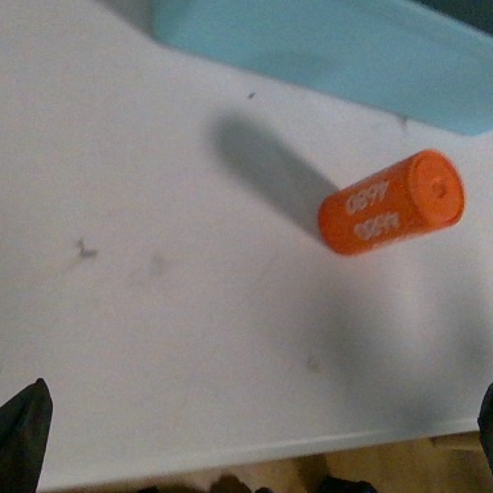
Q: gripper-frame offset to the blue box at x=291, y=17?
A: right: 35 mm / up: 50 mm / forward: 224 mm
Q: Under 330 mm from my fingertips to the orange cylinder?
A: yes
